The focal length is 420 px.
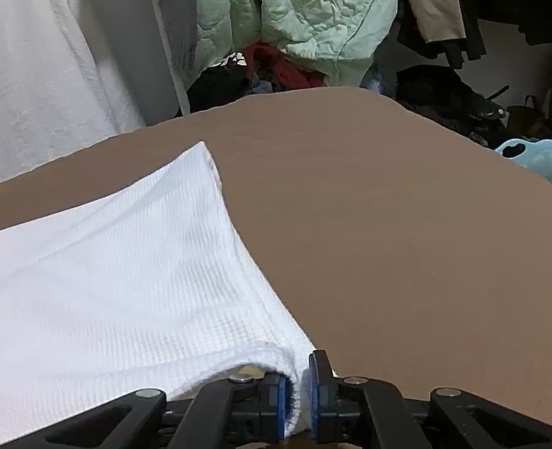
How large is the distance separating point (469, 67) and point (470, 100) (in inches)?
4.29

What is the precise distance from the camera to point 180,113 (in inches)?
40.48

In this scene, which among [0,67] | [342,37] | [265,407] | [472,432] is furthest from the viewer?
[342,37]

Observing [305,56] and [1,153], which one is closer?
[1,153]

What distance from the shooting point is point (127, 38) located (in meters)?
0.918

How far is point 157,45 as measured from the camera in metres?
0.956

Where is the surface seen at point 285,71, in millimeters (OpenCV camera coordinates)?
(20, -370, 986)

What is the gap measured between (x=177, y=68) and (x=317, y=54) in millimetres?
322

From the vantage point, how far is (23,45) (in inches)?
28.26

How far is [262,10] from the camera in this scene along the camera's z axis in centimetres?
92.6

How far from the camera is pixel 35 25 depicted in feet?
2.347

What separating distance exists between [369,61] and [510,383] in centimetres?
91.1

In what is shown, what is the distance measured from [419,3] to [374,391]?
103.8 cm

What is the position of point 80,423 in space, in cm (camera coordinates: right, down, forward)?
(-4.0, 3.9, 7.3)

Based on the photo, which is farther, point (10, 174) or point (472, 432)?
point (10, 174)

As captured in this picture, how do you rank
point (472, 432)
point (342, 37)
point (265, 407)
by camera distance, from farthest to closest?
point (342, 37) → point (265, 407) → point (472, 432)

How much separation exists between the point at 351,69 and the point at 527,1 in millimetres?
616

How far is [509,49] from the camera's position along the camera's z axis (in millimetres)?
1162

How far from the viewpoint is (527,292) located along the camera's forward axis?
0.189 m

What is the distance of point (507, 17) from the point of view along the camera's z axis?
99.7cm

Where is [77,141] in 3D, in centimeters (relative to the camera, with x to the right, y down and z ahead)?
(-40.2, -17.6, 79.3)

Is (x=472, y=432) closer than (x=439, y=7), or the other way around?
(x=472, y=432)
